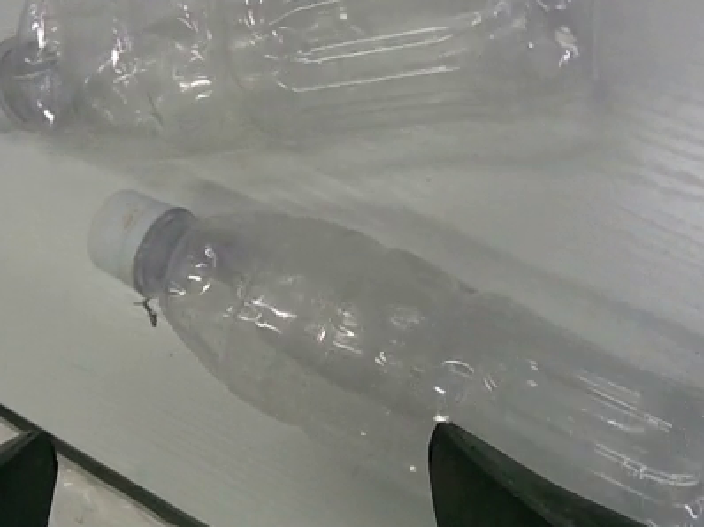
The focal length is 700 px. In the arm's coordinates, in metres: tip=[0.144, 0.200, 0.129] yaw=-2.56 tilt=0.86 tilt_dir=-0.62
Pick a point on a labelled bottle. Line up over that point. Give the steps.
Labelled bottle: at (335, 331)
Spot straight below the gripper: (371, 375)
Gap right in the picture ≈ -0.013 m
Gap up in the picture ≈ 0.016 m
Picture right, in the arm's axes = (cos(yaw), sin(yaw)) = (cos(-2.56), sin(-2.56)) = (-0.836, -0.549)
Picture up, in the arm's axes = (-sin(yaw), cos(yaw)) = (0.549, -0.836)
Move = gap right × picture right + gap up × picture up = -0.013 × (-0.836, -0.549) + 0.016 × (0.549, -0.836) = (0.020, -0.006) m
Target = tip + move = (0.144, 0.200) + (0.020, -0.006) = (0.164, 0.194) m
Distance to move = √(0.020² + (-0.006)²) = 0.021 m
Already lined up (within 0.02 m)? 0.021 ≥ 0.02, so no
